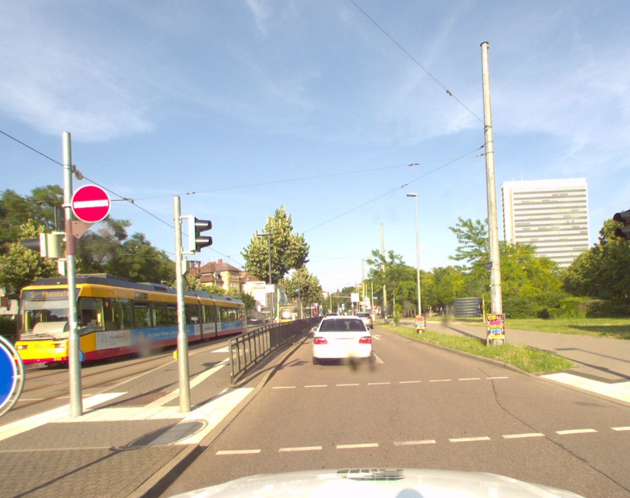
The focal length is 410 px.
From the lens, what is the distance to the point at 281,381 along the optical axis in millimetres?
9406

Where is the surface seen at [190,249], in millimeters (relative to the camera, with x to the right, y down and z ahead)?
(-1972, 36, 7011)

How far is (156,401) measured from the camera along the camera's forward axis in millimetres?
7560

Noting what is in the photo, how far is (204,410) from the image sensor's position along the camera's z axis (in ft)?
21.6

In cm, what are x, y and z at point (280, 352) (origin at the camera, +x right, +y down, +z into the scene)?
(-126, 377, 1508)

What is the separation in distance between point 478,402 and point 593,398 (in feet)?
6.27

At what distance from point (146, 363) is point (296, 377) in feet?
27.5

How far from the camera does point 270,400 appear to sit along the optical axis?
7.39m

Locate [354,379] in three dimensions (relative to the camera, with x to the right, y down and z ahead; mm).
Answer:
(930, 2966, 9149)

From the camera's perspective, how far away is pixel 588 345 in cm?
1205

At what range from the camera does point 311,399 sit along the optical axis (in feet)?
23.7

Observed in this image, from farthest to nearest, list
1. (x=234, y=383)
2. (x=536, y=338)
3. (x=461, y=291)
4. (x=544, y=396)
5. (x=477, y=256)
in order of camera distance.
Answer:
(x=461, y=291)
(x=477, y=256)
(x=536, y=338)
(x=234, y=383)
(x=544, y=396)

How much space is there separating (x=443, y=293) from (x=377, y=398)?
2710 inches

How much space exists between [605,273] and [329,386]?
58967 millimetres

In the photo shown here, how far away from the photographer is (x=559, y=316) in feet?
106

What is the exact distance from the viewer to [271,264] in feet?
55.9

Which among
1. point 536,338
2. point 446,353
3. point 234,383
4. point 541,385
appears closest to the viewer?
point 541,385

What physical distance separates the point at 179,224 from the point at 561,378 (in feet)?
26.0

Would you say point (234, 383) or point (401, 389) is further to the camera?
point (234, 383)

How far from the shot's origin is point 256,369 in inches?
420

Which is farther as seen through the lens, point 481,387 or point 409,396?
point 481,387

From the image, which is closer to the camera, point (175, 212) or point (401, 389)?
point (175, 212)

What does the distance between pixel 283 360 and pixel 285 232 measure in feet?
29.3
